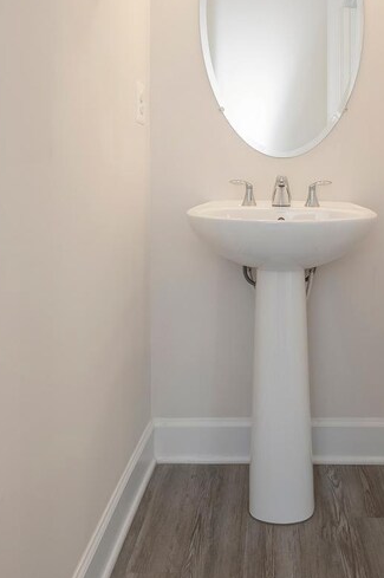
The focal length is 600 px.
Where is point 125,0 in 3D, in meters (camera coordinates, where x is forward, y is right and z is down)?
(1.54, -0.18, -0.77)

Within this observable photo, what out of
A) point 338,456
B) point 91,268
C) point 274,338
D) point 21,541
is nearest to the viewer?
point 21,541

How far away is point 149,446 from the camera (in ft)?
6.46

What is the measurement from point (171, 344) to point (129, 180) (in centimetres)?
59

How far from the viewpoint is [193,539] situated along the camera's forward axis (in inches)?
63.4

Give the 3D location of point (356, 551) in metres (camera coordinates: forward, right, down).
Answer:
(1.52, 0.40, 0.62)

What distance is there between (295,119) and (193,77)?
0.36 meters

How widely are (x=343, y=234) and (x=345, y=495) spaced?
2.54 ft

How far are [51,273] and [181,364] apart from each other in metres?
0.97

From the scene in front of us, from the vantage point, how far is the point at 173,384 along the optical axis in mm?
2017

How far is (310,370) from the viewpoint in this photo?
196cm

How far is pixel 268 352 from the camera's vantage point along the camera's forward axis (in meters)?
1.64

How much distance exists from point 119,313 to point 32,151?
0.68m

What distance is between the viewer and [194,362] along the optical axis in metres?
2.00

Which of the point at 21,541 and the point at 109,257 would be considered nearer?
the point at 21,541

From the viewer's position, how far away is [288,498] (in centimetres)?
164

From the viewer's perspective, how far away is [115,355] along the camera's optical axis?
5.14 ft

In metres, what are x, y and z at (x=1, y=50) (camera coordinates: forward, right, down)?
(0.86, -0.27, -0.34)

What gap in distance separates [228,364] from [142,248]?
1.55 ft

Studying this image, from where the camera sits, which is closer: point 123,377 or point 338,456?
point 123,377

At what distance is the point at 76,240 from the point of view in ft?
4.02

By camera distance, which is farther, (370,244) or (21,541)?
(370,244)

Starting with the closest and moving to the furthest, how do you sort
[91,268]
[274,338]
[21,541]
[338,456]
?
[21,541]
[91,268]
[274,338]
[338,456]
